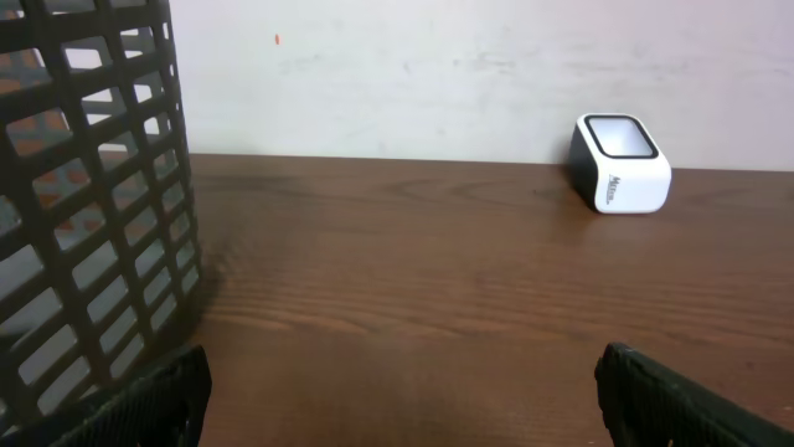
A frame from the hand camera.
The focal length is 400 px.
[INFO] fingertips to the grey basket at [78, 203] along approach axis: 10.1 cm.
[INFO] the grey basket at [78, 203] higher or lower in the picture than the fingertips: Higher.
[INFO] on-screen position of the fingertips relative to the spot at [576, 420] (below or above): Above.
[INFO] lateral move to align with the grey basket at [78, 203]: 14.9 cm left.
